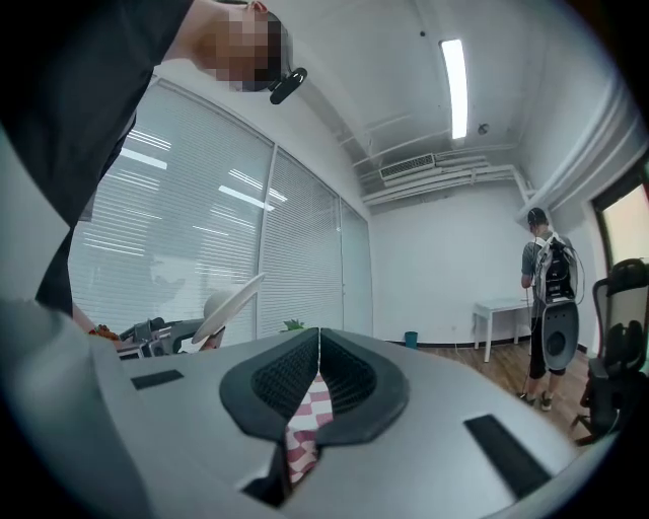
[INFO] point (380,216) camera distance: 9.8 feet
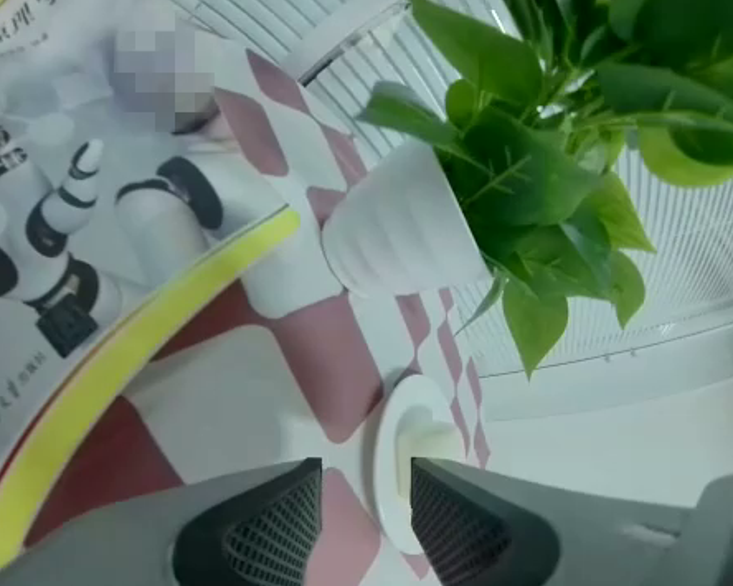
[INFO] point (375,425) camera distance: 0.5 feet
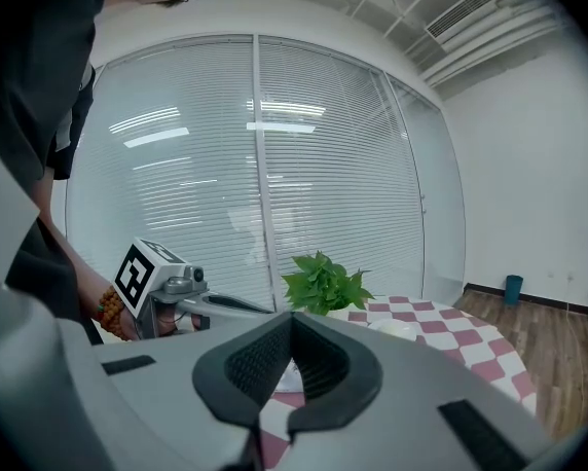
[INFO] point (256,153) camera distance: 2.1 feet
